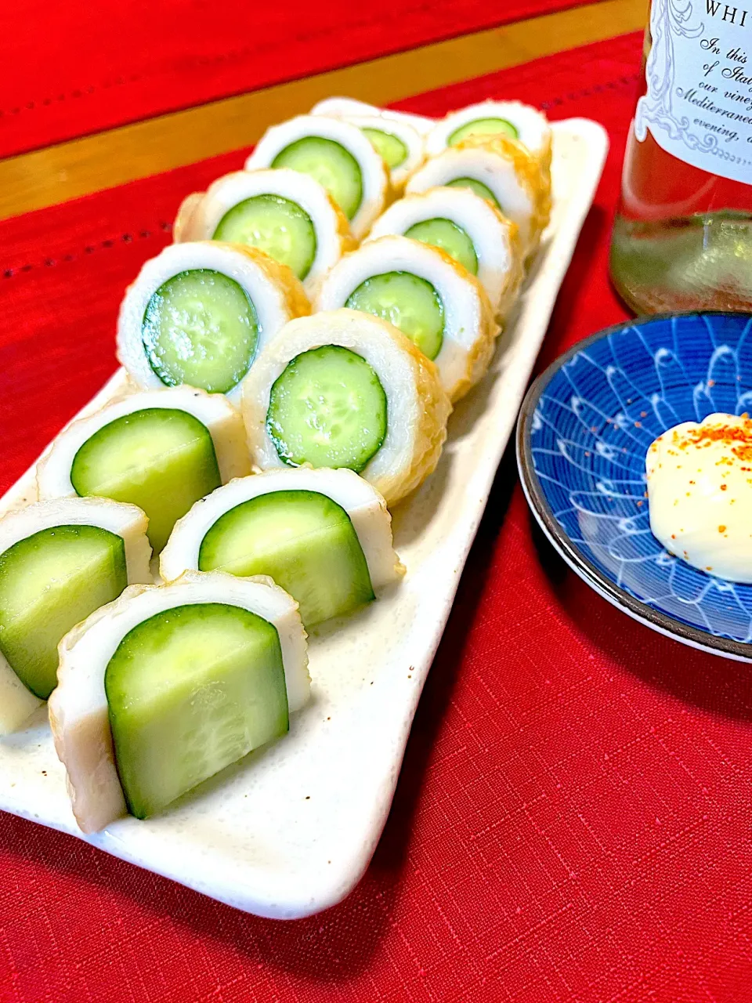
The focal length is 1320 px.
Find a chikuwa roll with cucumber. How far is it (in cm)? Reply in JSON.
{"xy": [174, 690], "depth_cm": 15.0}
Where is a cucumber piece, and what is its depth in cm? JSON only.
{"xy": [193, 699], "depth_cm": 15.1}
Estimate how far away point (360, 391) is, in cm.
18.9
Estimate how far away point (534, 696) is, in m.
0.177
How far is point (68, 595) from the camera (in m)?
0.163
